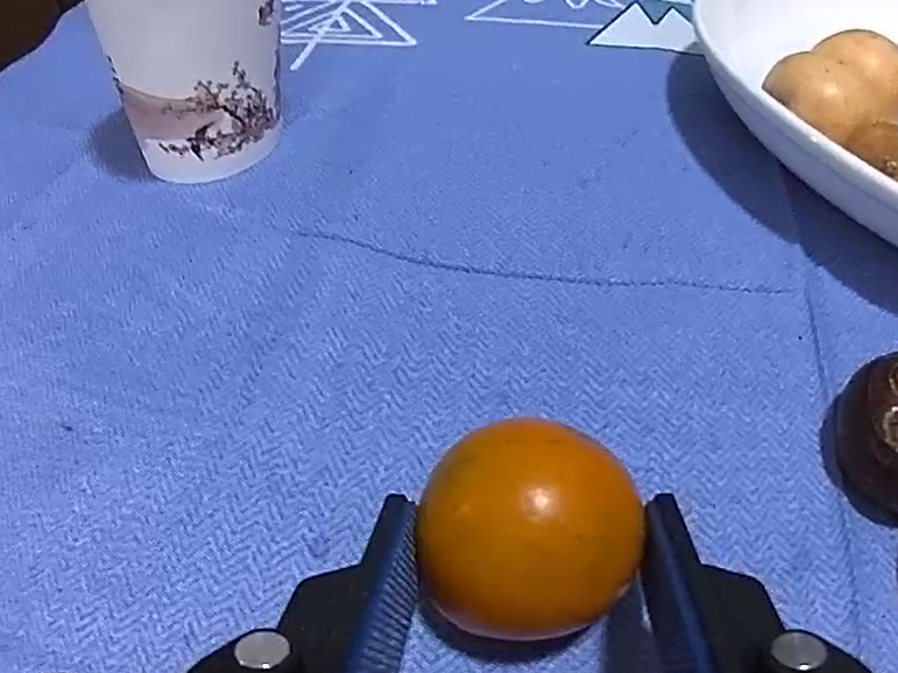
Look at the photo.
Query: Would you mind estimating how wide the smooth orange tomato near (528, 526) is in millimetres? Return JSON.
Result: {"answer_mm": 36}
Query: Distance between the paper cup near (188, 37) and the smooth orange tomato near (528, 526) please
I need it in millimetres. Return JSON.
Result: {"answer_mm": 172}
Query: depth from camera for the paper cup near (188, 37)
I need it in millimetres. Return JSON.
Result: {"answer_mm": 181}
